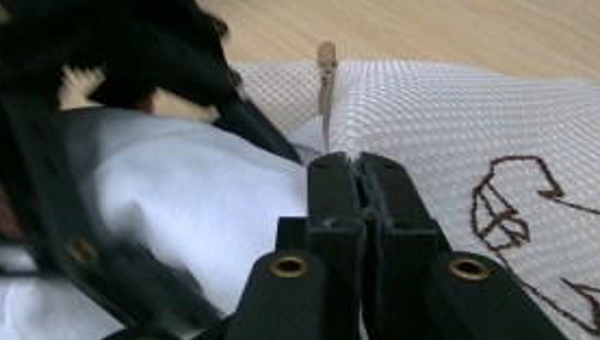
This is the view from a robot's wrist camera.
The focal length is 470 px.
the garment at 172,189 camera distance (meters):
0.113
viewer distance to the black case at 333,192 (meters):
Not in this picture.
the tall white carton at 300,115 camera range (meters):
Not in frame.
